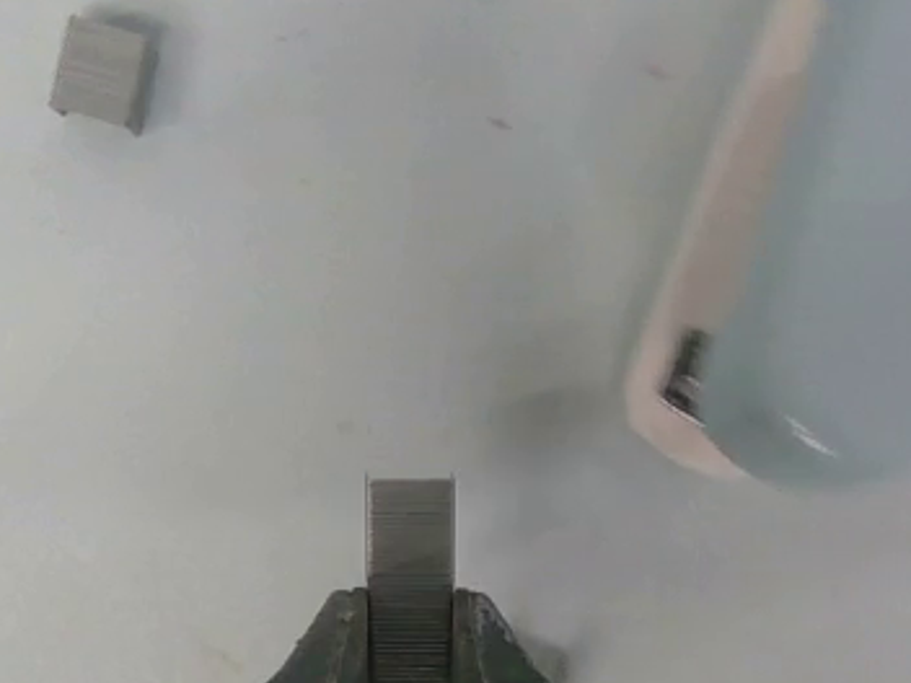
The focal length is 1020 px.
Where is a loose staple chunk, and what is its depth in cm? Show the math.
Position in the image: (104, 73)
Opposite edges: (94, 118), (115, 24)
Span in the image = √((115 − 94)² + (118 − 24)²) = 96 px
Actual span ≈ 1.5 cm
Distance = focal length × actual span ÷ span in the image = 1020 × 1.5 ÷ 96 = 15.9 cm
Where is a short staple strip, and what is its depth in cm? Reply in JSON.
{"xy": [410, 547], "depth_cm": 15.5}
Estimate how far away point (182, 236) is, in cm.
16.8
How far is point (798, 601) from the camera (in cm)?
18.1
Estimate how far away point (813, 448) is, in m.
0.13
